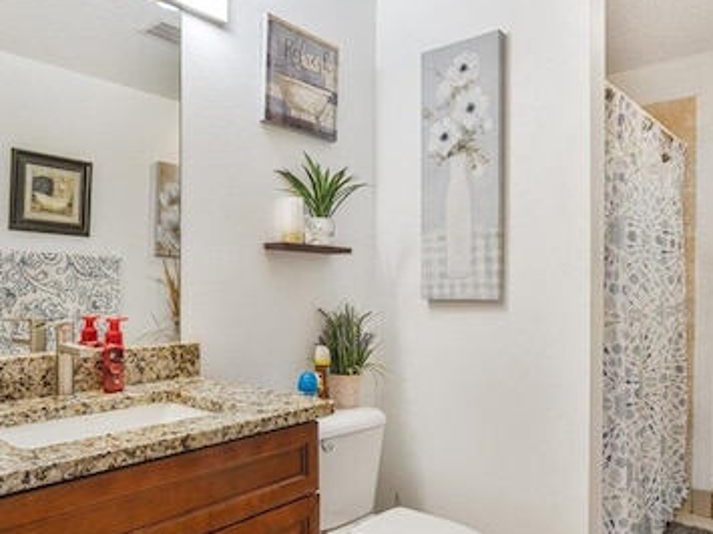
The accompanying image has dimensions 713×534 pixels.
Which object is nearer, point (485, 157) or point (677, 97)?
point (485, 157)

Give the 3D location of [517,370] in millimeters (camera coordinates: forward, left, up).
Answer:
(1929, -539, -352)

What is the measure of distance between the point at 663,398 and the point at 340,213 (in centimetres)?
165

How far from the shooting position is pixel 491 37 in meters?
1.99

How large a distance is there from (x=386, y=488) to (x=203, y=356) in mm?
1026

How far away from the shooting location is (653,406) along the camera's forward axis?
2.39 meters

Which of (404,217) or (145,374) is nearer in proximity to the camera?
(145,374)

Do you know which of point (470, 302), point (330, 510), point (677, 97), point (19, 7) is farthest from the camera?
point (677, 97)

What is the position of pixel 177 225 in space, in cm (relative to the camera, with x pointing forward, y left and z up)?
(164, 52, 12)

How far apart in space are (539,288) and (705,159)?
175 cm

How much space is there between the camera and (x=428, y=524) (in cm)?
174

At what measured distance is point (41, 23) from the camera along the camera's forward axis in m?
1.42

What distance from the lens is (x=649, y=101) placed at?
3186mm

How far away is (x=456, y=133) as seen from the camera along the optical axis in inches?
81.8

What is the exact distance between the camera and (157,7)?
1.64m

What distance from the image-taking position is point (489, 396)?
1.99 m

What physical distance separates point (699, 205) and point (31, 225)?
10.0ft

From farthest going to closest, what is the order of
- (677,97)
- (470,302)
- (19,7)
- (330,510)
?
(677,97) > (470,302) > (330,510) > (19,7)

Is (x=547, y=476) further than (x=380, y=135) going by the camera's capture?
No

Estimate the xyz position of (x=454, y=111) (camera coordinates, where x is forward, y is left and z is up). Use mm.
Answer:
(2087, -350, 554)

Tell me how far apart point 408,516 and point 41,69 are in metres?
1.65

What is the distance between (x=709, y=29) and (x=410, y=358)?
2.12 m

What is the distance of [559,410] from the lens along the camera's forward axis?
1.82m
